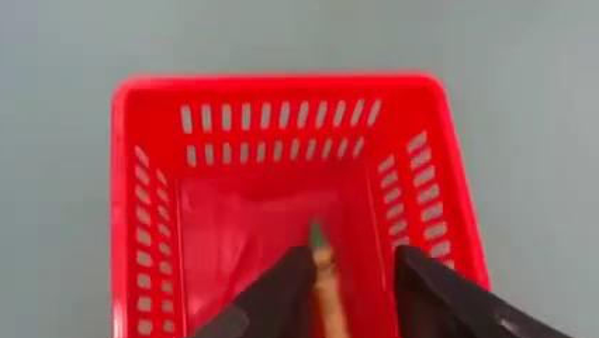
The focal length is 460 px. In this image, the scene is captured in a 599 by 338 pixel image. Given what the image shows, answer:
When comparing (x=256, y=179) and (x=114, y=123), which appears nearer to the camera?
(x=114, y=123)

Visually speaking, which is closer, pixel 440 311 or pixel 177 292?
pixel 440 311

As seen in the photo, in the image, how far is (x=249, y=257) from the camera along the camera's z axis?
0.642ft

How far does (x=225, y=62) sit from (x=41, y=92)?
8.3cm

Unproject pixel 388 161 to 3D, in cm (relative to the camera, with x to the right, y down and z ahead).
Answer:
(4.0, -0.3, 20.3)

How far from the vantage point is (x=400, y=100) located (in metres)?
0.176

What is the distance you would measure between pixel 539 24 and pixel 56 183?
0.889 ft

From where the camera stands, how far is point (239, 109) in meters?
0.166

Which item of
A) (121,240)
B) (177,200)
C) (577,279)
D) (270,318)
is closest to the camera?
(270,318)

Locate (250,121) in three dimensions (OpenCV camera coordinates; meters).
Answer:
(-0.018, -0.018, 0.174)

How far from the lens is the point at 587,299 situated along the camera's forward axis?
21.8 cm

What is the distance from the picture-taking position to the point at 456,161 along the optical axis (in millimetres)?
161

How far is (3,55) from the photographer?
0.208m

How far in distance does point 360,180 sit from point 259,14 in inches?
3.99

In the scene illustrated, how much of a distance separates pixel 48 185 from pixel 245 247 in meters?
0.087

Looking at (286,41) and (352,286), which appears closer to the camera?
(352,286)

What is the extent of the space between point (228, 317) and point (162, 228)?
0.108 metres

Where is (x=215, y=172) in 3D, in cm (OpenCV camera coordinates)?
(-3.6, 0.2, 19.7)

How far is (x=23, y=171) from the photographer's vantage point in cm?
19.4

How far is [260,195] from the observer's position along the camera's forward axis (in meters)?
0.204

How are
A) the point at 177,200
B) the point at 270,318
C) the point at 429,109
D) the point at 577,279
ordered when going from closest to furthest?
1. the point at 270,318
2. the point at 429,109
3. the point at 177,200
4. the point at 577,279

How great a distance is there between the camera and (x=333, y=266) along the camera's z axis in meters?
0.198

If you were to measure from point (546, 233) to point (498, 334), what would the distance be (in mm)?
190
